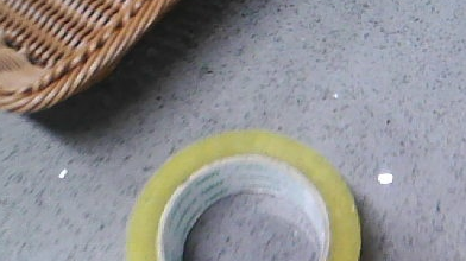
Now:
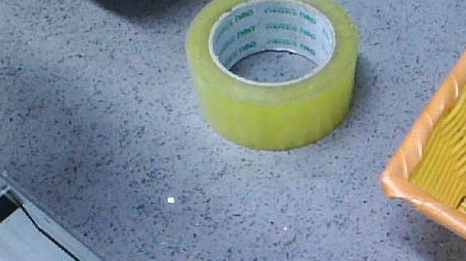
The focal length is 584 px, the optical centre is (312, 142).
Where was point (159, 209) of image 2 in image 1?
out of view
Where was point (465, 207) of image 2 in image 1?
out of view
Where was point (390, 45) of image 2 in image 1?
[403, 181]
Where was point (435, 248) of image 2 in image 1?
out of view
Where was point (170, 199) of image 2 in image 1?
out of view
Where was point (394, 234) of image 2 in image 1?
out of view
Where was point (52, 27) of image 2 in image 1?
out of view
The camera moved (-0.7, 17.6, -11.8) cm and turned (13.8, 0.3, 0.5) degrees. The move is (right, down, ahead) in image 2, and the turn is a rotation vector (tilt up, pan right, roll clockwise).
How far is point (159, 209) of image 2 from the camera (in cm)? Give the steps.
Match in image 1: out of view, so can't triangulate
Estimated depth ≈ 35.6 cm
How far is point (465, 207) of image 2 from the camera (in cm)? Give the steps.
Match in image 1: out of view, so can't triangulate
Estimated depth ≈ 34.4 cm
